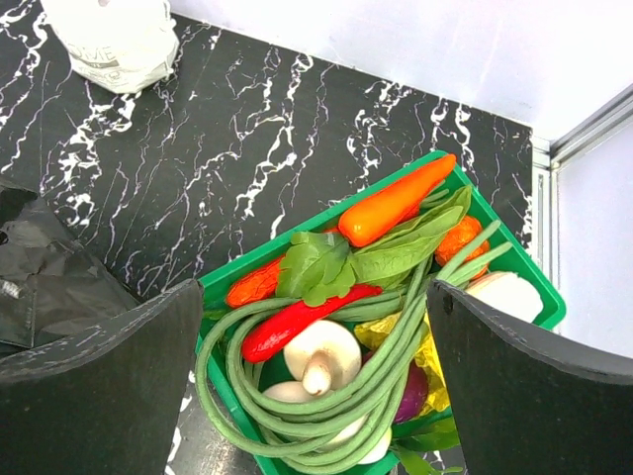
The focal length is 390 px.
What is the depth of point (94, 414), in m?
0.077
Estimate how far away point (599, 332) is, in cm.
48.4
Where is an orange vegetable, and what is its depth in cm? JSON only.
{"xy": [372, 217], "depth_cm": 42.0}
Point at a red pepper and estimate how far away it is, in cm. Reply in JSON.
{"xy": [269, 338], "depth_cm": 37.8}
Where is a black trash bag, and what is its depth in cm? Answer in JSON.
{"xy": [57, 291], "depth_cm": 17.2}
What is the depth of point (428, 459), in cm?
42.2
